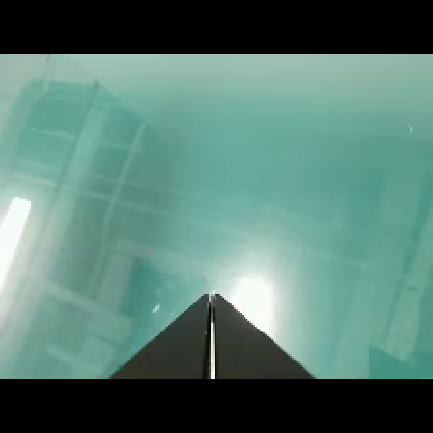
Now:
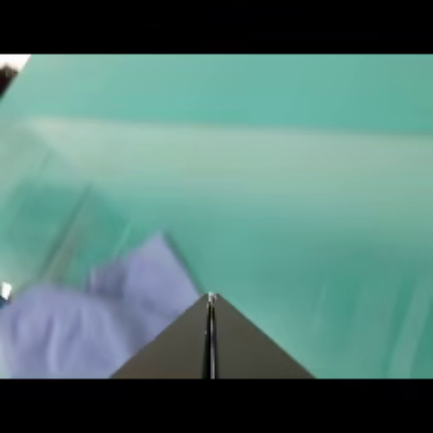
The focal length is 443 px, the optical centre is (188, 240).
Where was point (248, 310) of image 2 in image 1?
[234, 237]
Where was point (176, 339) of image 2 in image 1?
on the gripper
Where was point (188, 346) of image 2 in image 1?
on the gripper
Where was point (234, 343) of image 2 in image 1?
on the gripper
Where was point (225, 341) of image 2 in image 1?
on the gripper
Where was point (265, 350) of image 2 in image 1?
on the gripper
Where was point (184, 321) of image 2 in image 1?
on the gripper
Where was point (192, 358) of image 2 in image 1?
on the gripper
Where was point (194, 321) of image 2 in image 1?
on the gripper
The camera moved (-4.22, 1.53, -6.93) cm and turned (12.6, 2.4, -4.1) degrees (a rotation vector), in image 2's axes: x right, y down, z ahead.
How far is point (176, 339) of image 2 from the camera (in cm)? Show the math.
Same point in image 1: it moves with the camera, so can't triangulate
Depth by eye ~ 12.6 cm
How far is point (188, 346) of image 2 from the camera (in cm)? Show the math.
Same point in image 1: it moves with the camera, so can't triangulate
Depth by eye ~ 12.1 cm
